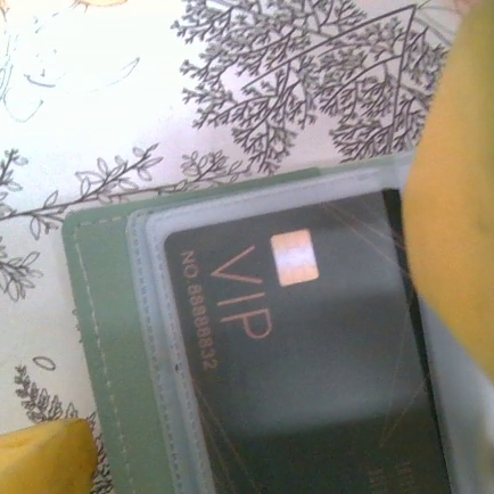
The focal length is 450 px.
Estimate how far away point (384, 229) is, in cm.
9.7
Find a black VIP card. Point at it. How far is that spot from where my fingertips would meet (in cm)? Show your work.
Where the fingertips would meet: at (314, 436), depth ≈ 9.4 cm
Black VIP card: at (295, 301), depth ≈ 9.4 cm
Forward = object depth - fingertip depth = 9.4 - 9.4 = 0.0 cm
Right of the fingertips ≈ -0.4 cm
Down from the fingertips ≈ -2.9 cm
Straight-line distance = √(forward² + right² + down²) = √(0.0² + (-0.4)² + (-2.9)²) = 2.9 cm
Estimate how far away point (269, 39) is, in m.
0.111
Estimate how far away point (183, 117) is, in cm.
10.8
